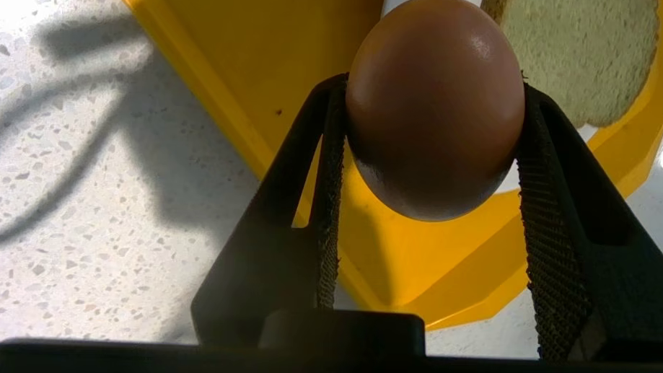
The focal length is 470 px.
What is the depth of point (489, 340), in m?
0.40
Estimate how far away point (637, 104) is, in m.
0.37
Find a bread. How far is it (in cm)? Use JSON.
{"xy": [572, 8], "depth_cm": 25.6}
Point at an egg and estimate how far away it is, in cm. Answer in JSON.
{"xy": [433, 86], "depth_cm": 9.8}
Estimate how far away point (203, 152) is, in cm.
21.5
